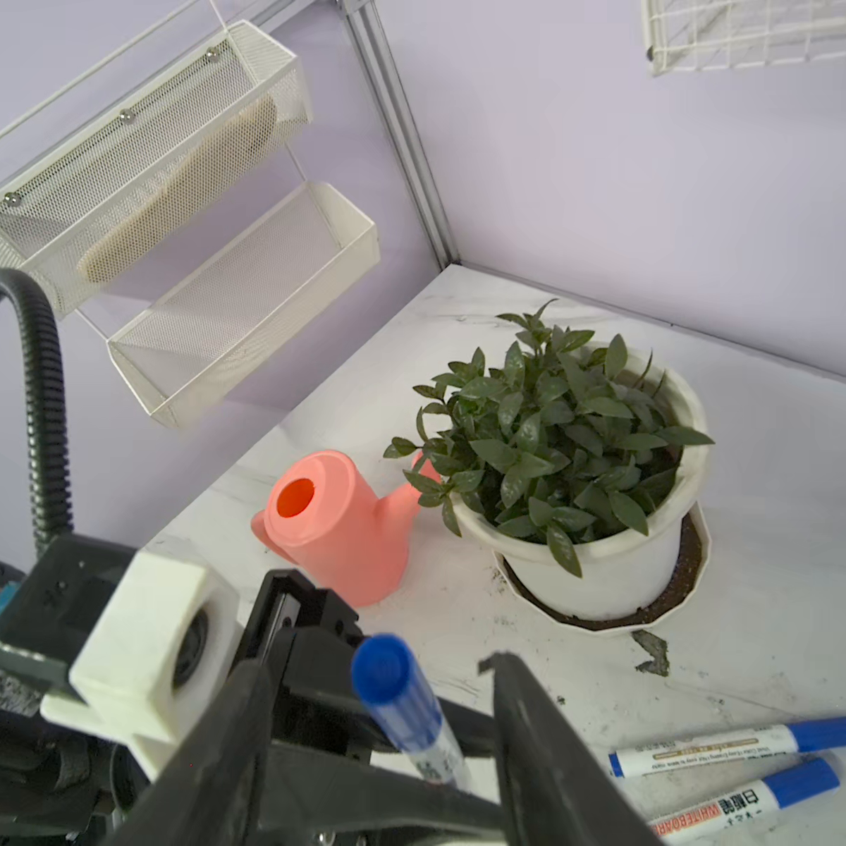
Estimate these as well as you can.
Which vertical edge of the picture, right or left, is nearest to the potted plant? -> Right.
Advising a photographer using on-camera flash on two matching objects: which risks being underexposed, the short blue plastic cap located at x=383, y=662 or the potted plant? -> The potted plant.
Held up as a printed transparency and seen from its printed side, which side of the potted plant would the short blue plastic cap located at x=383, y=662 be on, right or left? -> Left.
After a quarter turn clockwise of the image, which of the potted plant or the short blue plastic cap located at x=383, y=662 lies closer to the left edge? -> The short blue plastic cap.
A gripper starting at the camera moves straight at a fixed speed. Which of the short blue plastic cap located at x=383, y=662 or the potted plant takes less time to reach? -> The short blue plastic cap.
